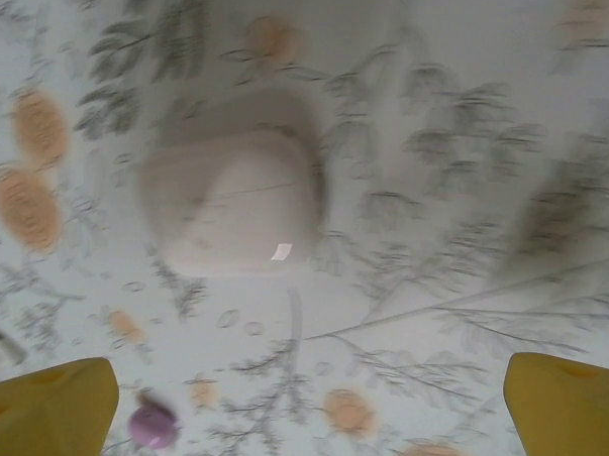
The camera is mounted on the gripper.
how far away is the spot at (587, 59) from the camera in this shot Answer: 8.9 cm.
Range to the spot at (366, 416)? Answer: 14.9 cm.
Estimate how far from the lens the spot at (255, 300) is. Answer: 14.7 cm.
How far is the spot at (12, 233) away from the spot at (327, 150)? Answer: 15.9 cm.
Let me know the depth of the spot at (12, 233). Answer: 18.3 cm.
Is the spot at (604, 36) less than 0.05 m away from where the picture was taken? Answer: No.
